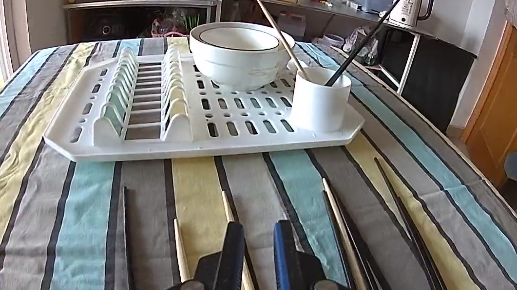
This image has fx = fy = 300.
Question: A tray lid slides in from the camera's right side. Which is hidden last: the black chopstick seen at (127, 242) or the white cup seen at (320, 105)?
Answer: the black chopstick

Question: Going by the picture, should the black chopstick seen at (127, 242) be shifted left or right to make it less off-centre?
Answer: right

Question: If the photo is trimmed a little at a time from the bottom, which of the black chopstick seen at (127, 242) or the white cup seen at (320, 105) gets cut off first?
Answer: the black chopstick

